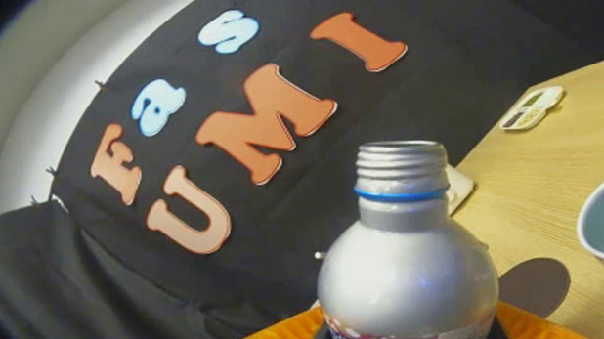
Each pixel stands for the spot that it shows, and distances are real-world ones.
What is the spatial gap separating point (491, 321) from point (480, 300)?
19mm

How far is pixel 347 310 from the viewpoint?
9.0cm

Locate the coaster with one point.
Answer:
[536, 285]

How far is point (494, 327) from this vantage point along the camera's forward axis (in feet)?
0.301

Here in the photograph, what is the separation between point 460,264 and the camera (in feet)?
0.273

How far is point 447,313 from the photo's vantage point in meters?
0.077

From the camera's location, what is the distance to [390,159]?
89 mm

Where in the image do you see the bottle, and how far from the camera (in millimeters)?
(407, 288), 82 millimeters

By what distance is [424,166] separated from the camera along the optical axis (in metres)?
0.086

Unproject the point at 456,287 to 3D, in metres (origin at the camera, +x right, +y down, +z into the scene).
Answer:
(0.044, 0.040, 0.079)

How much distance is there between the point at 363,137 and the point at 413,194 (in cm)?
62.9

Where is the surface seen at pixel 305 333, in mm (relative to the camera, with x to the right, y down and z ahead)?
(-3, 70, 107)

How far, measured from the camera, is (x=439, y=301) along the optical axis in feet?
0.257

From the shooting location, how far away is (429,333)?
7.8 centimetres
